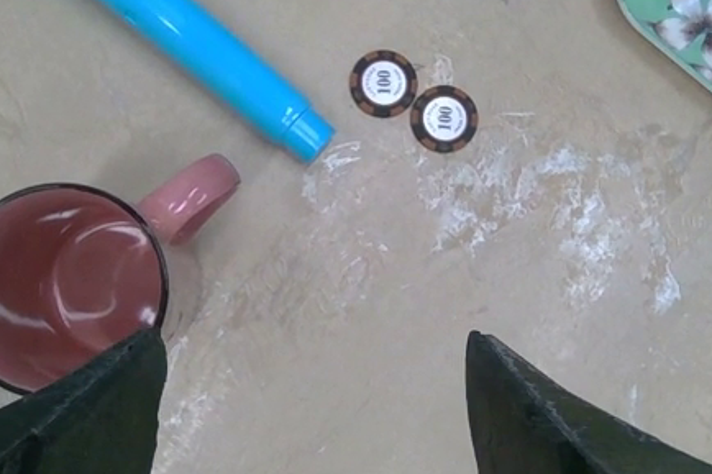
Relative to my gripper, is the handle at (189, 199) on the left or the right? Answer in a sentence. I'd say left.
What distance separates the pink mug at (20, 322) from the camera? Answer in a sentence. I'd say 28.9 cm.
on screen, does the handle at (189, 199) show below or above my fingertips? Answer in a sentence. The handle at (189, 199) appears above the fingertips in the frame.
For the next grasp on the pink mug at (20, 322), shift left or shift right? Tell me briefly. Easy: left.
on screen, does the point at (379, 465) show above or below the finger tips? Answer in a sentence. In the picture, the point at (379, 465) is below the finger tips.
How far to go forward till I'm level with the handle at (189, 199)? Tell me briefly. About 12.8 cm along the axis.
